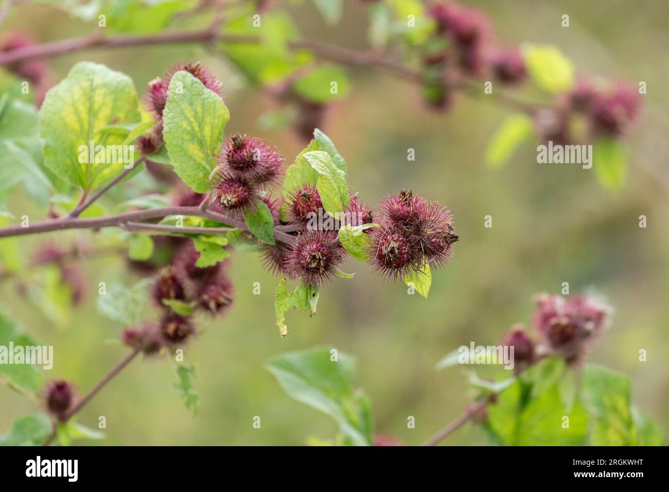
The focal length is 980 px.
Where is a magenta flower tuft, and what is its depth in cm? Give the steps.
Pixel: (568, 323)
Edges: (532, 323), (606, 323)
Size in the image = 606 - 532 = 74 px
Actual size ≈ 3.5 cm
Depth = focal length * actual size / size in the image = 980 * 3.5 / 74 = 46.4 cm
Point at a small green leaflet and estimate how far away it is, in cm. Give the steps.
Pixel: (193, 129)
Edges: (187, 71), (198, 192)
Size in the image = sqrt((198 - 187)^2 + (192 - 71)^2) = 121 px
Actual size ≈ 4.4 cm
Depth = focal length * actual size / size in the image = 980 * 4.4 / 121 = 35.6 cm
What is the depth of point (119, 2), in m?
0.511
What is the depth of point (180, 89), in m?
0.352
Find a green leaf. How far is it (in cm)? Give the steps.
Pixel: (86, 124)
Edges: (75, 185), (98, 64)
Size in the image = sqrt((98 - 75)^2 + (185 - 64)^2) = 123 px
Actual size ≈ 4.9 cm
Depth = focal length * actual size / size in the image = 980 * 4.9 / 123 = 39.0 cm
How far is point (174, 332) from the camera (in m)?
0.410
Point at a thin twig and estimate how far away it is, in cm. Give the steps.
Pixel: (174, 229)
Edges: (121, 225), (238, 230)
Size in the image = sqrt((238 - 121)^2 + (230 - 225)^2) = 117 px
Actual size ≈ 4.4 cm
Depth = focal length * actual size / size in the image = 980 * 4.4 / 117 = 36.9 cm
